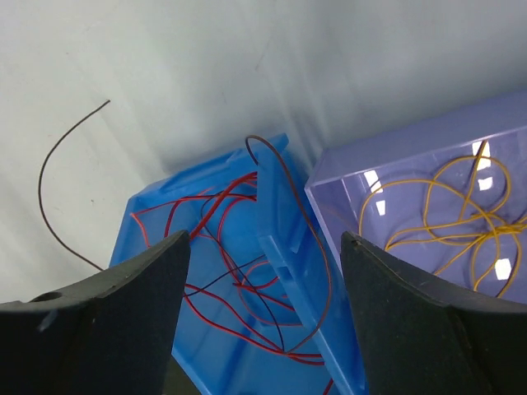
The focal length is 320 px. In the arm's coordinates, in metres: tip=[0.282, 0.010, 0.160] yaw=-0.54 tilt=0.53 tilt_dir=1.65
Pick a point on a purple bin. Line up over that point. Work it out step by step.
Purple bin: at (352, 170)
Going straight down, the gripper lands at: (317, 153)
Gap right in the image: about 0.031 m
Gap up in the image: about 0.007 m (measured in the arm's xy plane; from this camera angle, the point appears below the landing spot)
Image right, in the arm's axes = (cos(yaw), sin(yaw)) = (cos(-0.54), sin(-0.54)) = (0.858, -0.514)
Image up, in the arm's axes = (-sin(yaw), cos(yaw)) = (0.514, 0.858)
Move = gap right * image right + gap up * image up = 0.031 * (0.858, -0.514) + 0.007 * (0.514, 0.858) = (0.030, -0.010) m
Goal = tip + move = (0.282, 0.010) + (0.030, -0.010) = (0.312, 0.000) m
Length of the move = sqrt(0.030^2 + (-0.010)^2) = 0.032 m
Lined up already (within 0.02 m)? 0.032 >= 0.02, so no
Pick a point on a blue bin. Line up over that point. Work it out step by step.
Blue bin: at (222, 364)
Going straight down, the gripper lands at: (317, 153)
Gap right in the image: about -0.074 m
Gap up in the image: about -0.216 m
Image right, in the arm's axes = (cos(yaw), sin(yaw)) = (cos(-0.54), sin(-0.54)) = (0.858, -0.514)
Image up, in the arm's axes = (-sin(yaw), cos(yaw)) = (0.514, 0.858)
Move = gap right * image right + gap up * image up = -0.074 * (0.858, -0.514) + (-0.216) * (0.514, 0.858) = (-0.175, -0.147) m
Goal = tip + move = (0.282, 0.010) + (-0.175, -0.147) = (0.107, -0.137) m
Length of the move = sqrt((-0.175)^2 + (-0.147)^2) = 0.229 m
Lined up already (within 0.02 m)? 0.229 >= 0.02, so no
